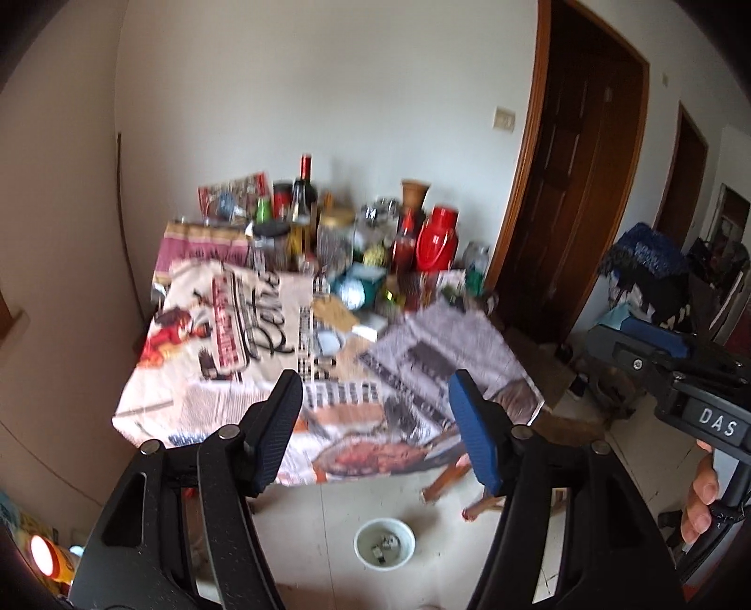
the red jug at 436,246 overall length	16 cm
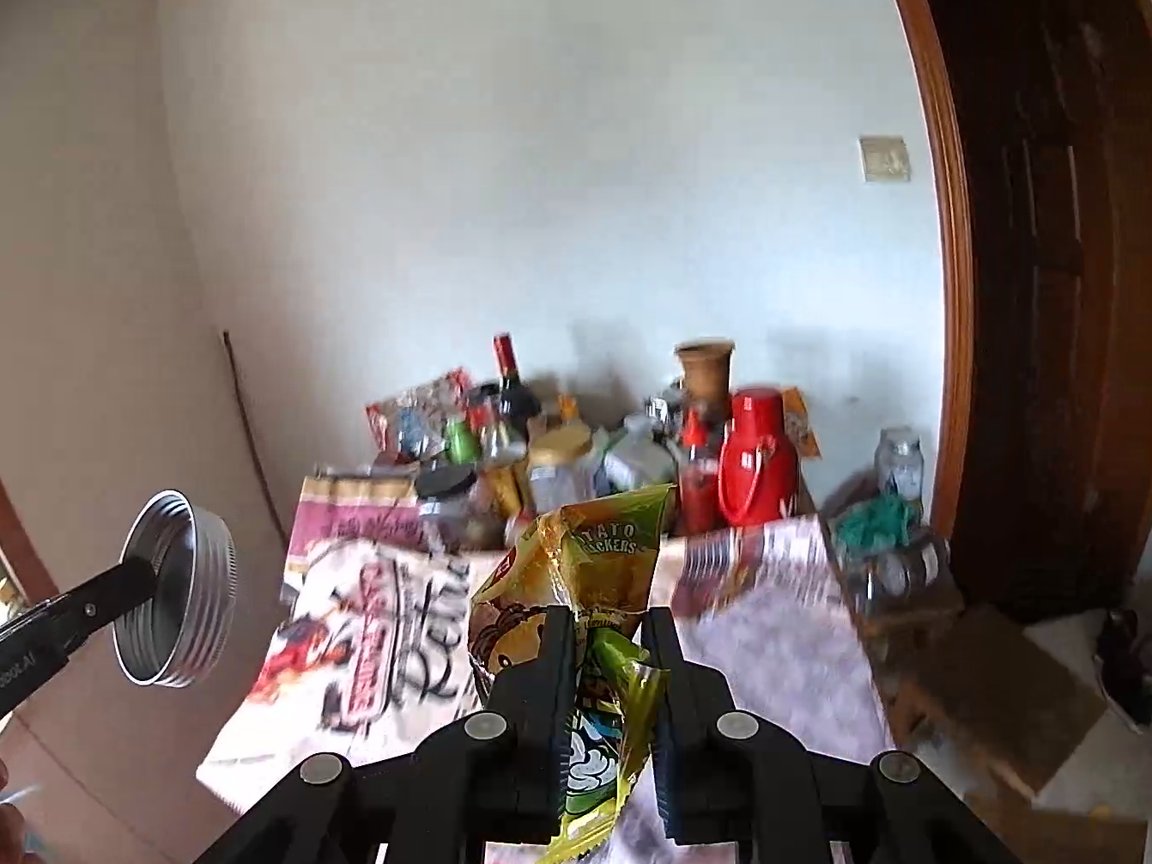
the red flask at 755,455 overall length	17 cm
